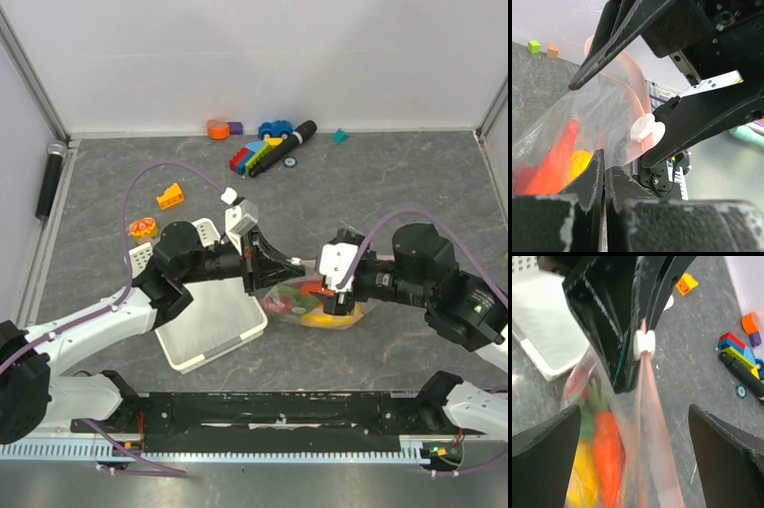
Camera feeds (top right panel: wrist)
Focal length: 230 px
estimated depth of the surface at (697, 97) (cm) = 18.9
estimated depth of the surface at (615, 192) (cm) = 7.8
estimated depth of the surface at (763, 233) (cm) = 3.3
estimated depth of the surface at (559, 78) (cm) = 58.4
